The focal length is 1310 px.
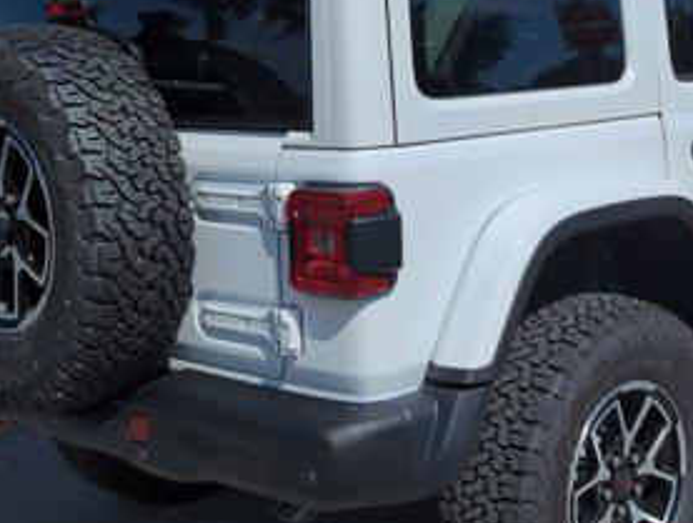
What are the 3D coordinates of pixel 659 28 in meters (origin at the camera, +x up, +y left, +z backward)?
(0.63, -0.84, -3.44)

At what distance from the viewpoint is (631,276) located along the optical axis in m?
3.71

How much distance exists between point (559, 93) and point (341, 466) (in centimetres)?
108

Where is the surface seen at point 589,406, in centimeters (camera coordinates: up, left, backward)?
(-34, -56, -301)

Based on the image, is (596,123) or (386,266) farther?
(596,123)

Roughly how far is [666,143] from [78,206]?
153 cm

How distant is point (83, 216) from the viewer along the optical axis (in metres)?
2.88

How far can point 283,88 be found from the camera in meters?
2.96

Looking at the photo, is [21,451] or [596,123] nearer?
[596,123]

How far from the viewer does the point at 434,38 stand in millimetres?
2959

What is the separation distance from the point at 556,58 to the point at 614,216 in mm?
429

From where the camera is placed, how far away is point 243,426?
2.90m

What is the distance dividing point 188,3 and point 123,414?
39.3 inches

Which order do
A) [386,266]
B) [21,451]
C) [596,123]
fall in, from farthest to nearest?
[21,451]
[596,123]
[386,266]

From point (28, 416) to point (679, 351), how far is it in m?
1.62

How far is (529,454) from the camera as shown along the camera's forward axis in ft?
9.54

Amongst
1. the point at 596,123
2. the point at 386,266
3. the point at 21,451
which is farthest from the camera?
the point at 21,451

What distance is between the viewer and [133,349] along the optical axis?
3.04 metres

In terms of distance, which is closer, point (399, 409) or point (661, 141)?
point (399, 409)

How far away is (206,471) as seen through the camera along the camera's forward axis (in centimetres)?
300

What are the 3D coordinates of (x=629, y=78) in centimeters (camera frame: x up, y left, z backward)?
(47, -74, -334)

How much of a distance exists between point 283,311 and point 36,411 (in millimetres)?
776

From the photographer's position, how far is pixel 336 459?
2742 millimetres
